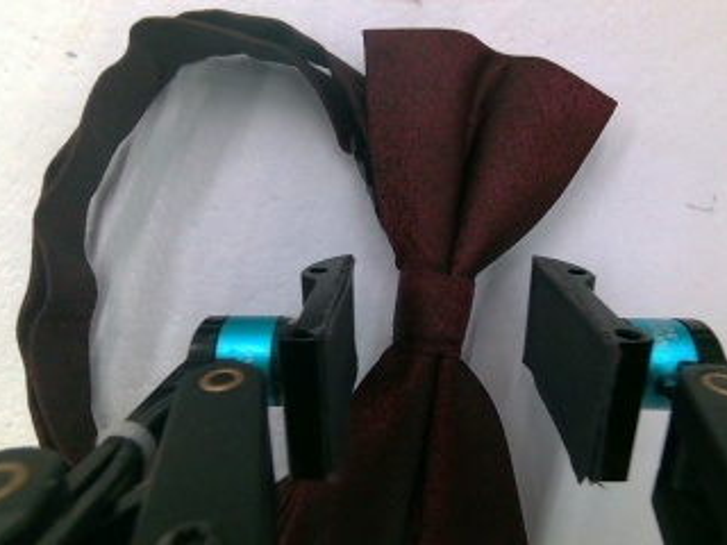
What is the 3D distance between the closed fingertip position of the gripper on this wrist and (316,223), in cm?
3.4

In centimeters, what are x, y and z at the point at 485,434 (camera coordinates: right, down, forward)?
(2.1, 2.8, 8.5)

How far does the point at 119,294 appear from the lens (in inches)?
4.77

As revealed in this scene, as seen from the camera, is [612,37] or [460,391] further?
[612,37]

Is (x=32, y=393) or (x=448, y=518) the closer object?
(x=448, y=518)

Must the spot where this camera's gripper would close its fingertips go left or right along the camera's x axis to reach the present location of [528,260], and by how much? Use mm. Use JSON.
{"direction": "right", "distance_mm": 21}

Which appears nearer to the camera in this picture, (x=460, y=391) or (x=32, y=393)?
(x=460, y=391)

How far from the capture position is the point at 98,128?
0.393 ft

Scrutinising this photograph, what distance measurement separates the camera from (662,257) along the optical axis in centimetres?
11.0

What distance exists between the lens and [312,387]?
70 millimetres

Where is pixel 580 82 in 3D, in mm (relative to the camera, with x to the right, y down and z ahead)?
(40, -35, 87)

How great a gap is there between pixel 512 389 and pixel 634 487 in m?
0.035

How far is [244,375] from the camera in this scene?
0.067 metres

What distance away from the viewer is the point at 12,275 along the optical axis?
0.406ft

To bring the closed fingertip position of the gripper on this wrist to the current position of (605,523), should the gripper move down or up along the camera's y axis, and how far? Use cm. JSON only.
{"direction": "down", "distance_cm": 5.0}

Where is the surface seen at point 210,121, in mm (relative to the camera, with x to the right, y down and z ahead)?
(-37, -37, 123)

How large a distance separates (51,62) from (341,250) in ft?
0.290

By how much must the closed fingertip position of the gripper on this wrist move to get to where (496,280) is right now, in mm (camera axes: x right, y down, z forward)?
(13, -4, 2)

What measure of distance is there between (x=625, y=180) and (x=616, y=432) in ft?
0.222

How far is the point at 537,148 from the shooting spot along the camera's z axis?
87mm

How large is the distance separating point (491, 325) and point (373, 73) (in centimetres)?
6.1

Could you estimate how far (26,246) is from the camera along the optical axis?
0.124 m

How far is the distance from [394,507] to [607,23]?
0.119m

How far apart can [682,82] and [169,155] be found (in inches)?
4.95

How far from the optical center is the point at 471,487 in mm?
82
